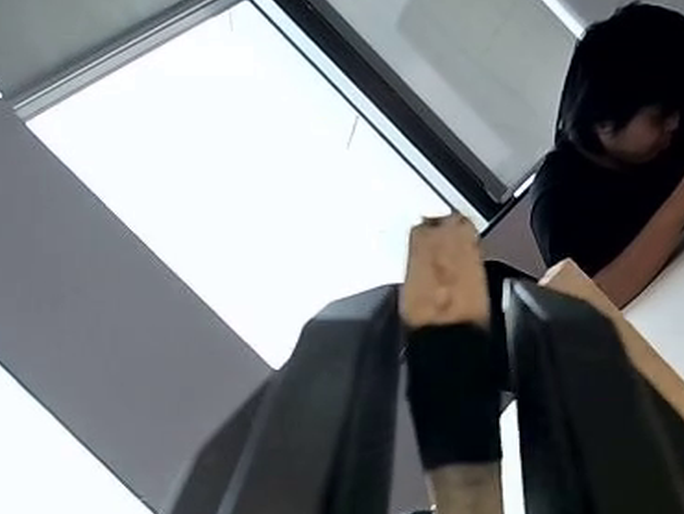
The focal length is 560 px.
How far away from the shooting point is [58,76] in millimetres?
2110

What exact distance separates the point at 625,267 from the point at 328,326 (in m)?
0.89

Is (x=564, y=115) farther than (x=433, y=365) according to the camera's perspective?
Yes

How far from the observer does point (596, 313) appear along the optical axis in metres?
0.08

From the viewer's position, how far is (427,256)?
95 mm

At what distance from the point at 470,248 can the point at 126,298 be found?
1.82 m

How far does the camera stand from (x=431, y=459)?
90mm

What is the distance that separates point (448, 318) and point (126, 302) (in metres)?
1.82

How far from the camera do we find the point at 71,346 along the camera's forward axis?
1.74 m

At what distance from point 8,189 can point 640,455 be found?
202.0 centimetres

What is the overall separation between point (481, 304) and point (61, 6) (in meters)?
2.48

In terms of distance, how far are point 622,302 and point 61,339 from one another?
152.3 cm

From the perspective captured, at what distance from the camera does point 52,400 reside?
1.70m

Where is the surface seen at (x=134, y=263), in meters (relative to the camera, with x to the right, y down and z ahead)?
(-0.609, 0.023, 1.817)

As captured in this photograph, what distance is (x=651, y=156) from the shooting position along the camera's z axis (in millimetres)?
941

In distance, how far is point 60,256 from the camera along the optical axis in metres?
1.79

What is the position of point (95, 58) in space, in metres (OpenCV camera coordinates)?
(-0.830, -0.680, 2.145)

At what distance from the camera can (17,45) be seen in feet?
6.97

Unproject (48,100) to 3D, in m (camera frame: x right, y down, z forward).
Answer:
(-0.962, -0.519, 2.110)
